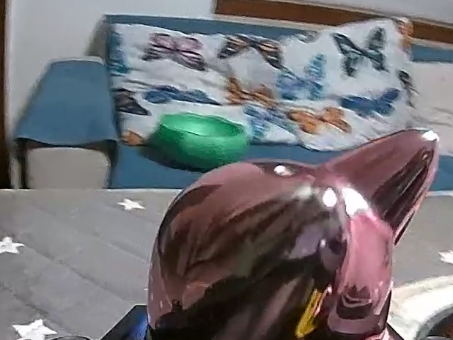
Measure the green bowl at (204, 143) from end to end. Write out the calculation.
Real size ≈ 26.2 cm
Edge pixels: (151, 136), (247, 147)
Size in the image = √((247 - 151)² + (147 - 136)²) = 97 px
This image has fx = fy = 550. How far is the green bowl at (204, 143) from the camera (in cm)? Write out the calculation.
Distance from the camera = focal length × real size / size in the image = 550 × 26.2 / 97 = 148.6 cm
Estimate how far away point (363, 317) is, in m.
0.090
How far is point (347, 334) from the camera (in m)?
0.090
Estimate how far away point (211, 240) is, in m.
0.087
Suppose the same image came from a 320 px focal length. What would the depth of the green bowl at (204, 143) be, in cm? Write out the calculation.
Distance from the camera = focal length × real size / size in the image = 320 × 26.2 / 97 = 86.4 cm
